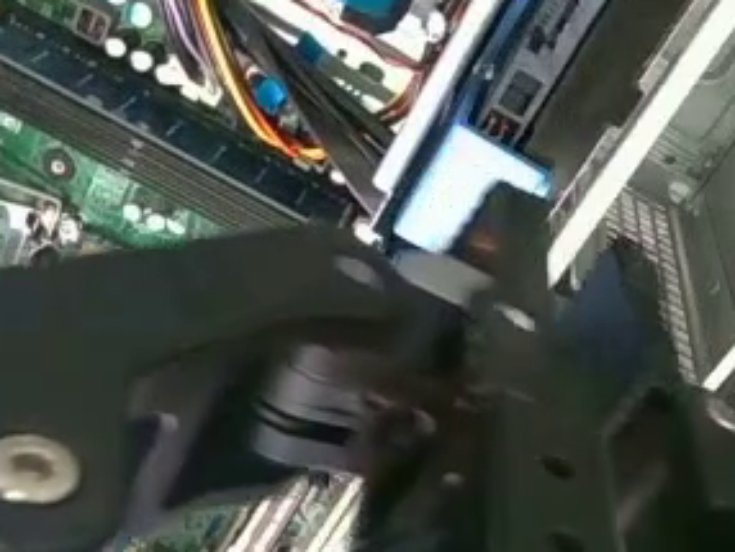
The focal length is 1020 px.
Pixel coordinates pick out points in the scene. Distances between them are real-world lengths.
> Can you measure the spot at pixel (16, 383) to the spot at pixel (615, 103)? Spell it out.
fourteen centimetres
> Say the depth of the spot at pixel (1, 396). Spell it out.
eight centimetres
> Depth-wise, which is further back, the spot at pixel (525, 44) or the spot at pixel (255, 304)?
the spot at pixel (525, 44)
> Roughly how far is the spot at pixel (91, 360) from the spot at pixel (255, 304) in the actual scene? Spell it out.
two centimetres
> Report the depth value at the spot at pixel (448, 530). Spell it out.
nine centimetres
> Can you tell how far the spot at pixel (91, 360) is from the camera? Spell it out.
nine centimetres
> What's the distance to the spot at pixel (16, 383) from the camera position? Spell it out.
eight centimetres
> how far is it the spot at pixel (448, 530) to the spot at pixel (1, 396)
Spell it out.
four centimetres
